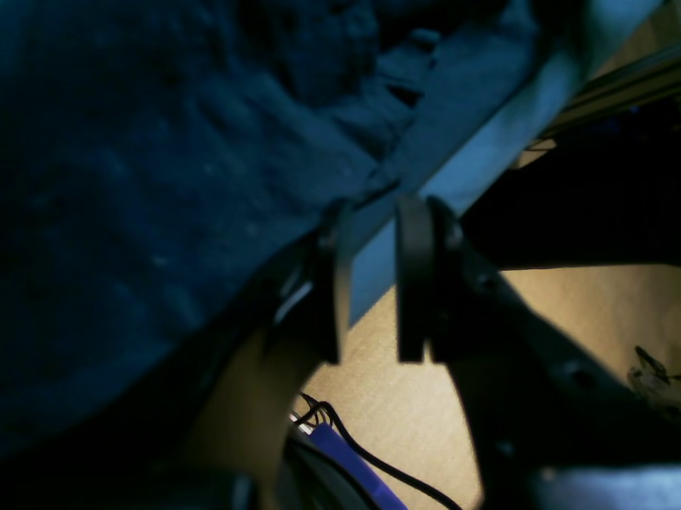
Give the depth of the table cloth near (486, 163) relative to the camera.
approximately 24.4 centimeters
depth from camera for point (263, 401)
approximately 7.8 centimeters
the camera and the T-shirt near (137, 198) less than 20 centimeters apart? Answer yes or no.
yes
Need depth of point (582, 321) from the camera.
approximately 137.5 centimeters
